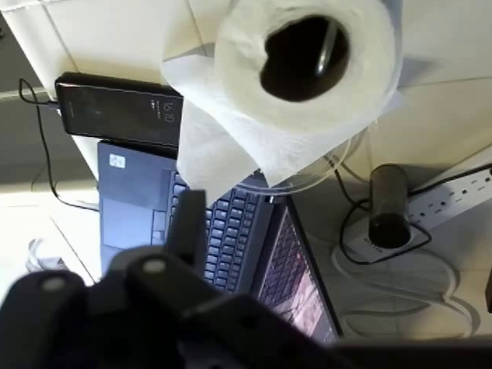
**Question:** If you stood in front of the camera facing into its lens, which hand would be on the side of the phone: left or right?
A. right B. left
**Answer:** A

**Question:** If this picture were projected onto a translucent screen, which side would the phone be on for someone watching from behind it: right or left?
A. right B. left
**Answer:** A

